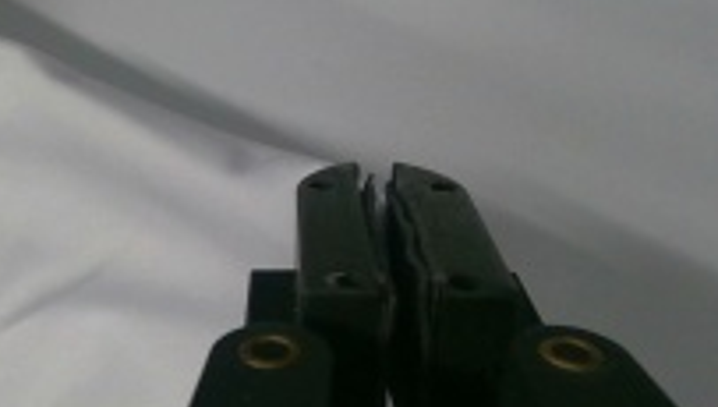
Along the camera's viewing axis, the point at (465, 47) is 157 mm out.
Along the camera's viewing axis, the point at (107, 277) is 127 mm out.
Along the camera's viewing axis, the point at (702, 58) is 140 mm out.
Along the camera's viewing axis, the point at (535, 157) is 142 mm out.
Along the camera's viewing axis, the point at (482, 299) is 72 mm out.
